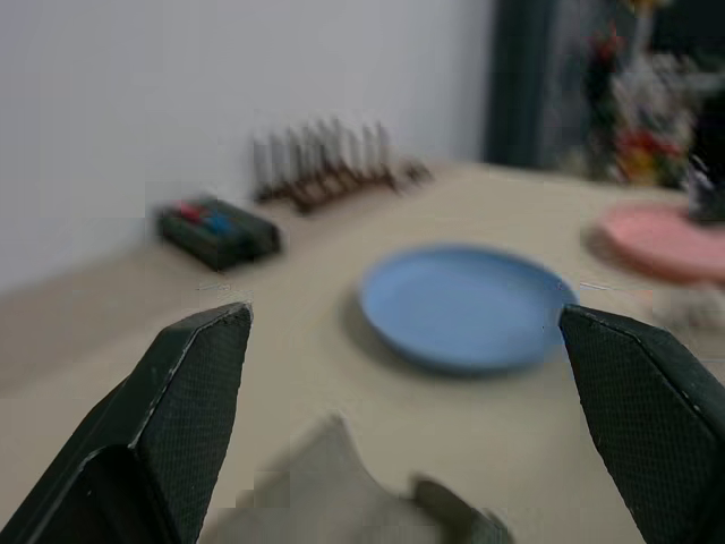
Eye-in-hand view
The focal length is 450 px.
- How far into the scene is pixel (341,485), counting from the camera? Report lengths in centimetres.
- 24.6 centimeters
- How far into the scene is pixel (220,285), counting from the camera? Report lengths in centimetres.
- 45.9 centimeters
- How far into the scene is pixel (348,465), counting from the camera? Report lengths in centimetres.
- 25.7 centimeters
